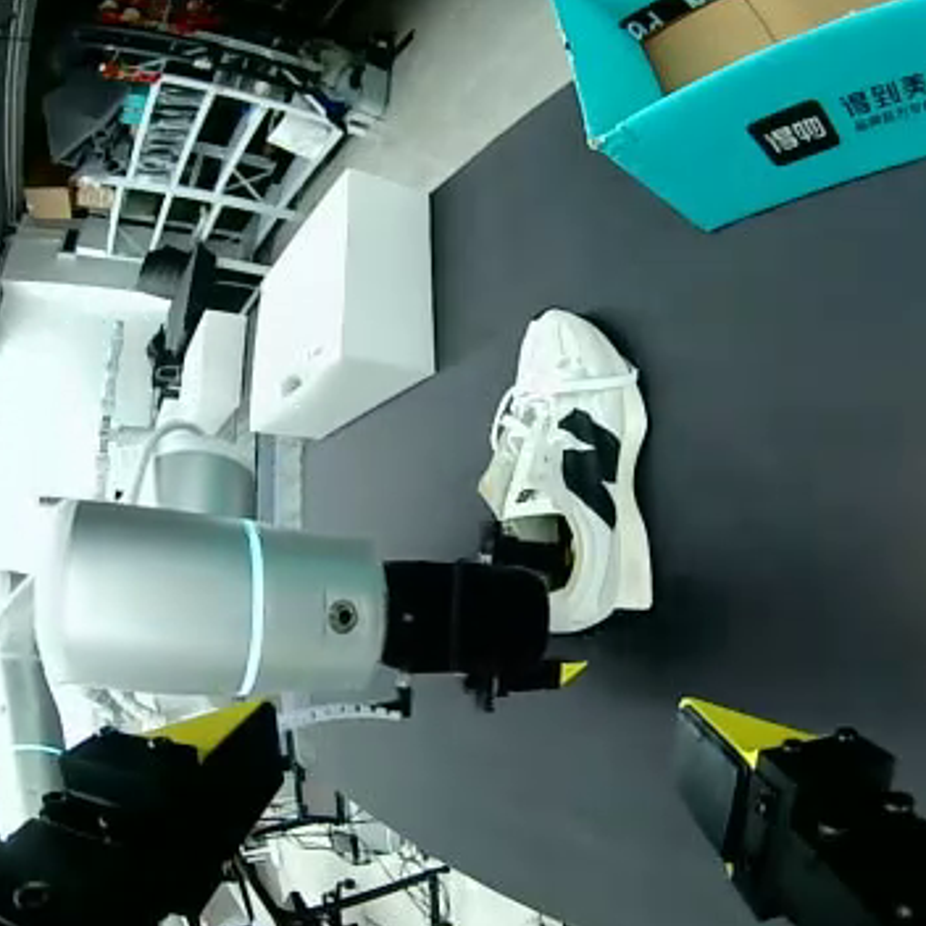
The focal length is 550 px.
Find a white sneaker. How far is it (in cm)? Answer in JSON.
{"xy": [572, 424], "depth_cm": 44.1}
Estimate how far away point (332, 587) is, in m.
0.28
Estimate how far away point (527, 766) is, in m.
0.55
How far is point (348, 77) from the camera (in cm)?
257.3
